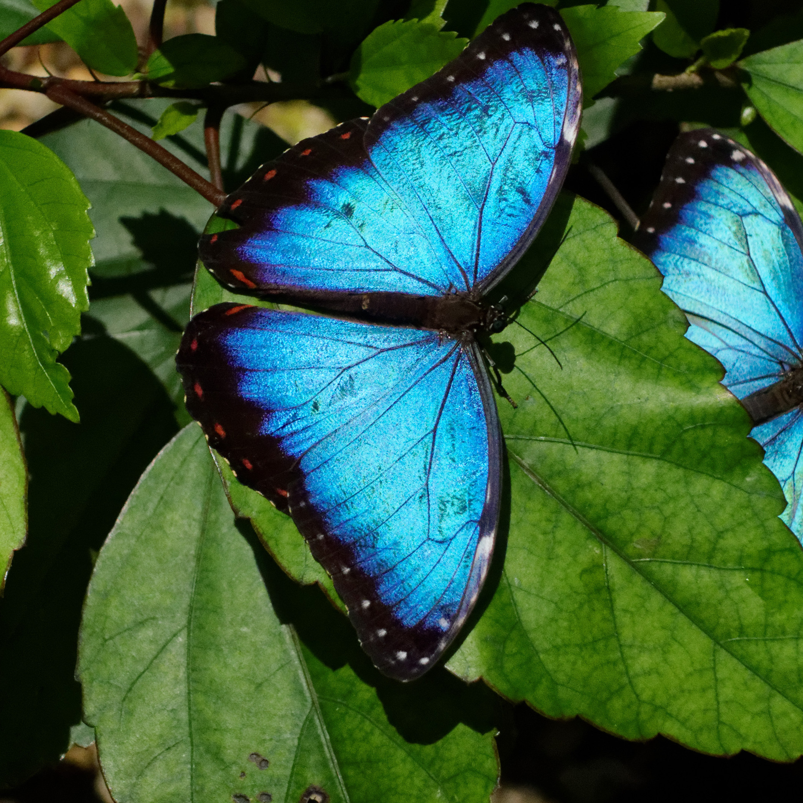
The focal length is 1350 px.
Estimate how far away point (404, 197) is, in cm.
21.1
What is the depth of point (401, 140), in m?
0.208
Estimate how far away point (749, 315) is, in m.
0.238
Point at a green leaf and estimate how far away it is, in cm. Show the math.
Pixel: (640, 528)
Edge pixels: (521, 262), (737, 748)
Span in the image = √((737 − 521)² + (748 − 262)²) = 532 px
Real span ≈ 7.8 cm
Depth = focal length × real span ÷ span in the image = 1350 × 7.8 ÷ 532 = 19.8 cm
